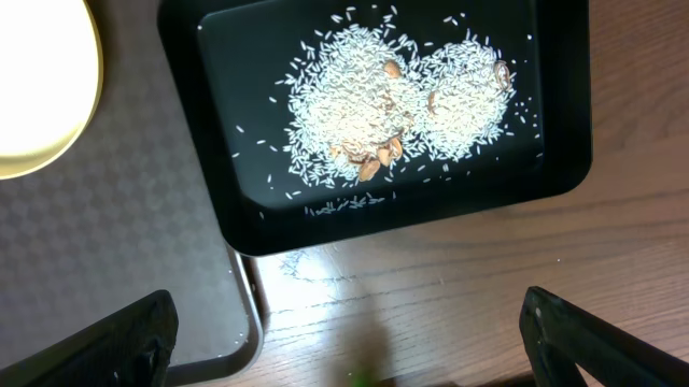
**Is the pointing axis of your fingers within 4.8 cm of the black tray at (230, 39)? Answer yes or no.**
no

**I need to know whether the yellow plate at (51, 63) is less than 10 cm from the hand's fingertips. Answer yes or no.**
no

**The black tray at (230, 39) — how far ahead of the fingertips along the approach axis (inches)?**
8.1 in

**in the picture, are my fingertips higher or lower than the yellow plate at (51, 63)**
lower

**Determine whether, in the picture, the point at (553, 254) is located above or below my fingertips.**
above

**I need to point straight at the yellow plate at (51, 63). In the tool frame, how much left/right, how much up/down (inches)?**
left 8.4 in; up 2.0 in

